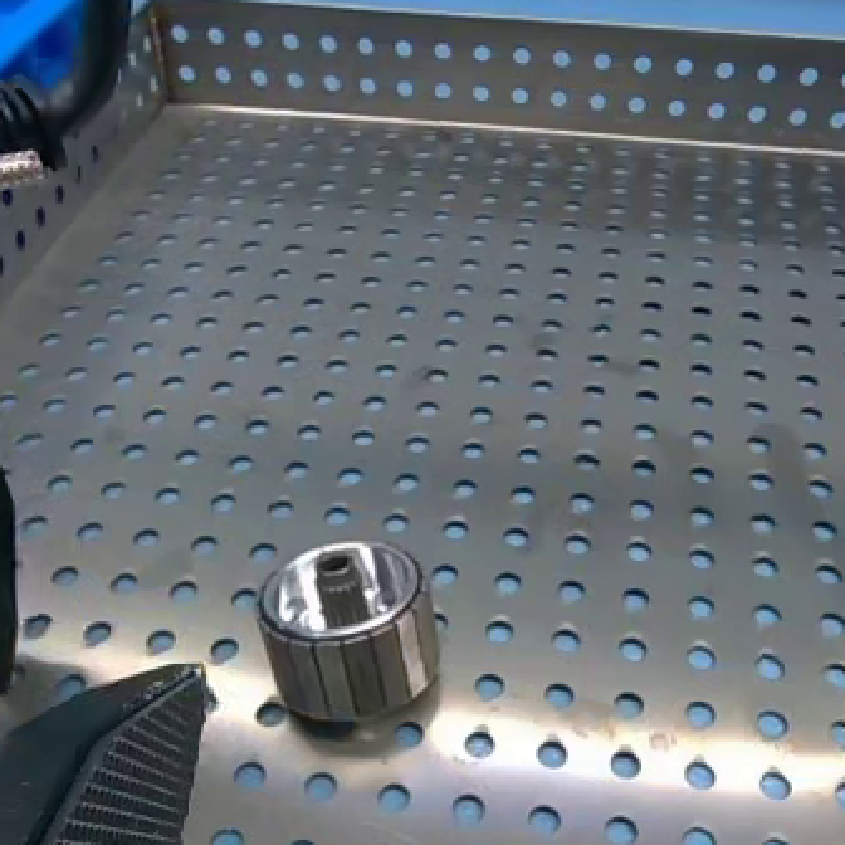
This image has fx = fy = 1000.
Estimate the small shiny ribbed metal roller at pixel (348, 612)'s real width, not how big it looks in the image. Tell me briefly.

Maybe 3.6 cm.

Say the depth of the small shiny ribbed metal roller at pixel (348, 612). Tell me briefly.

About 21.7 cm from the camera.

